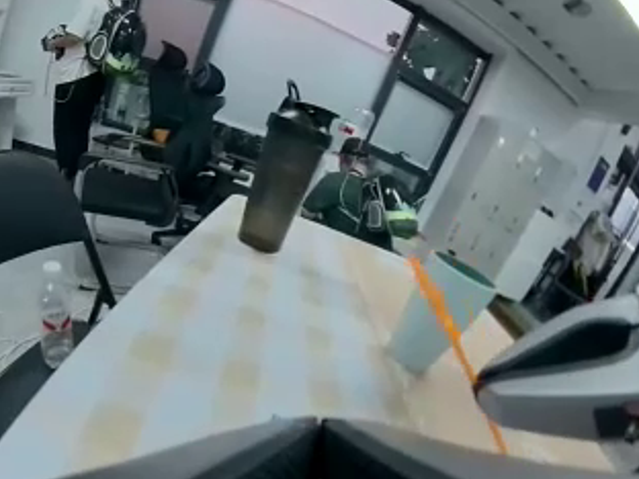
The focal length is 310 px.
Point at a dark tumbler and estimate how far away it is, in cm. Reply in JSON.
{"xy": [275, 183], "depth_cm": 40.4}
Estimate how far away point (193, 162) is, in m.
1.624
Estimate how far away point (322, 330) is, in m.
0.325
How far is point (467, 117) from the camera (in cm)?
287.3
